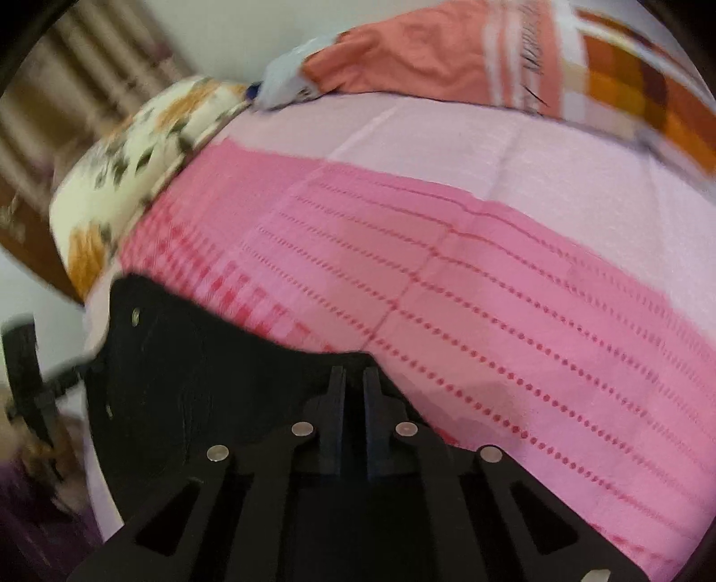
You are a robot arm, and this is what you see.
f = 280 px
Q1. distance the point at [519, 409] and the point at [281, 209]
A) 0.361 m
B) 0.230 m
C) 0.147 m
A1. B

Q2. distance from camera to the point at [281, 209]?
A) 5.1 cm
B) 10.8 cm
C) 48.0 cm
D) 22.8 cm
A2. D

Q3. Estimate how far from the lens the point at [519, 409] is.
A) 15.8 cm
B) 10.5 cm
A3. B

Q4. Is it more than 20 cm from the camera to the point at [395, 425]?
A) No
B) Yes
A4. A

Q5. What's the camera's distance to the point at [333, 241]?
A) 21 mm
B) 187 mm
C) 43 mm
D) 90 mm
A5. B

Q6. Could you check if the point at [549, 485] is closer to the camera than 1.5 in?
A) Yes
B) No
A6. B

